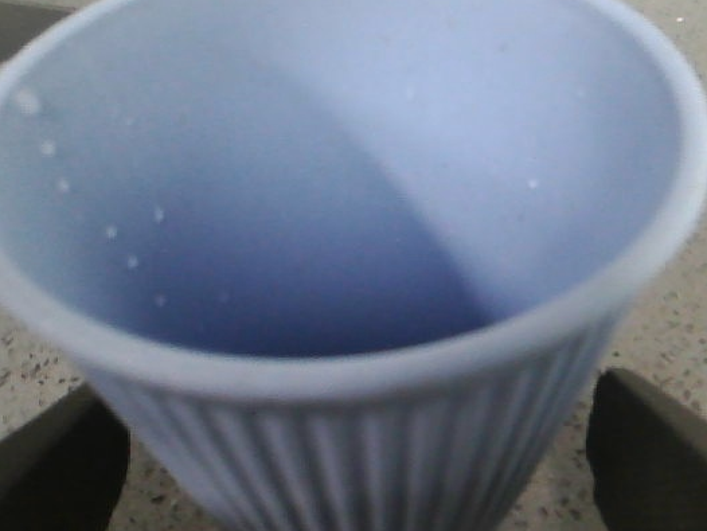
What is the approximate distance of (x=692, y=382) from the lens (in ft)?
0.560

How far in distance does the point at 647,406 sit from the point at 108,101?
9.0 centimetres

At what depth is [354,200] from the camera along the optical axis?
0.122m

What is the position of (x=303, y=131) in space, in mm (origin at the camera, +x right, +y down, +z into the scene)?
(-9, -23, 114)

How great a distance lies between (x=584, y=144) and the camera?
0.087m

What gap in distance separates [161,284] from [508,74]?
2.49 inches

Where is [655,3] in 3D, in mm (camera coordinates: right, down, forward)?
(145, -126, 311)

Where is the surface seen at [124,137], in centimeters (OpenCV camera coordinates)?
(-3.3, -1.9, 9.6)

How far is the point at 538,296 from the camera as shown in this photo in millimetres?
106

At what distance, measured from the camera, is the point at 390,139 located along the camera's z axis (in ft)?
0.374

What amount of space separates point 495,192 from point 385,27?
0.032 m

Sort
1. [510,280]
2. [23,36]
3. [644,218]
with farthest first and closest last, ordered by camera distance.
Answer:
[23,36], [510,280], [644,218]

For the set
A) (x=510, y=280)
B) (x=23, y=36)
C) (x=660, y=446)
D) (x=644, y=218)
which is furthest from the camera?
(x=23, y=36)

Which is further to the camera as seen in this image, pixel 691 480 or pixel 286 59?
pixel 286 59

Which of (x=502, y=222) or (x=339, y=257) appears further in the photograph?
(x=339, y=257)

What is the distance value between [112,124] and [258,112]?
2.5 centimetres

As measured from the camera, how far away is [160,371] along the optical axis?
1.97 inches

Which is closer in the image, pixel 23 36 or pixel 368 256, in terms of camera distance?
pixel 368 256

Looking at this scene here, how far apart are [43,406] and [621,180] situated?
0.514ft

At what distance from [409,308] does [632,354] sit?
77 mm

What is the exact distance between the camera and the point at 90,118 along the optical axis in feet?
0.299

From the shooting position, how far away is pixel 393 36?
4.13 inches

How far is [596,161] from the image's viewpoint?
8.5 centimetres
